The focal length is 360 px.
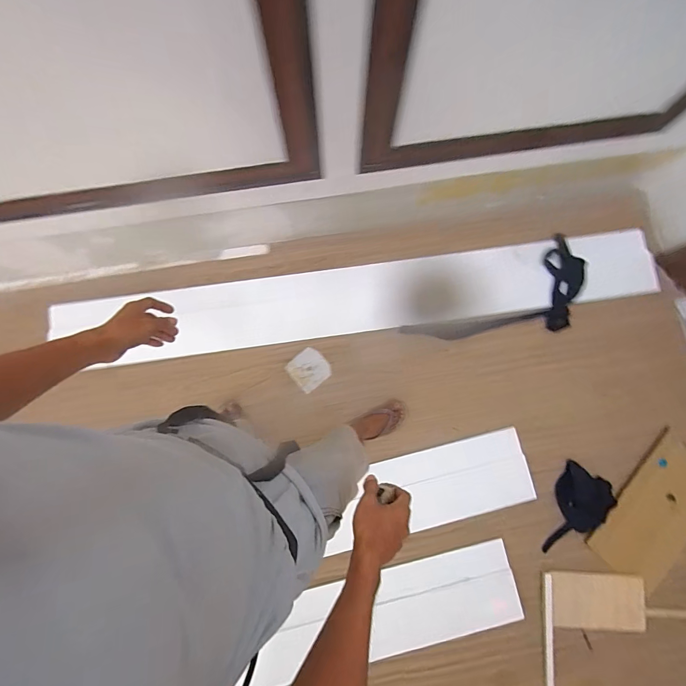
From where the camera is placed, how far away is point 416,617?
123.6 cm

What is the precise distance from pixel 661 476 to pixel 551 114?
4.371 ft

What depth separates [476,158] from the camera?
114.3cm

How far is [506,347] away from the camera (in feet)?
4.630

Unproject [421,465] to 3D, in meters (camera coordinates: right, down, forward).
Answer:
(0.297, 0.459, 1.339)

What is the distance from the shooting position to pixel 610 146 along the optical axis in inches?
48.53

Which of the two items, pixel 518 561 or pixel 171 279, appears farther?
pixel 171 279

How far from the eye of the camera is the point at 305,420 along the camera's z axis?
53.90 inches

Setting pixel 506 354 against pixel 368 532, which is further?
pixel 506 354

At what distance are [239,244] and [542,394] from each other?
1.337 meters

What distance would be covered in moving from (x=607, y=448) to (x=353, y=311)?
110.3cm

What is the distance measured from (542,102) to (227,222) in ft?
3.387

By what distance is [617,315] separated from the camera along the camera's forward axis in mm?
1468

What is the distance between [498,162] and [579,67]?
31.4cm

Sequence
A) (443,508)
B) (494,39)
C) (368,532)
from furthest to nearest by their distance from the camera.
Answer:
(443,508) > (494,39) > (368,532)

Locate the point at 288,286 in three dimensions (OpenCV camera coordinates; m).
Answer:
(-0.219, -0.231, 1.444)

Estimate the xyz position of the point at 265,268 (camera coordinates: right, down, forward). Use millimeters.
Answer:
(-314, -301, 1443)

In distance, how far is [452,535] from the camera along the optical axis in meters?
1.292

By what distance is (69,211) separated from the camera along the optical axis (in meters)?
1.052

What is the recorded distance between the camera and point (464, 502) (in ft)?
4.292

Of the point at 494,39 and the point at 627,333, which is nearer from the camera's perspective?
the point at 494,39

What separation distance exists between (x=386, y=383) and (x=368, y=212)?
665 millimetres

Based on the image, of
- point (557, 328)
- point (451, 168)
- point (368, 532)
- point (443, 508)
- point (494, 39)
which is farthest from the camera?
point (557, 328)
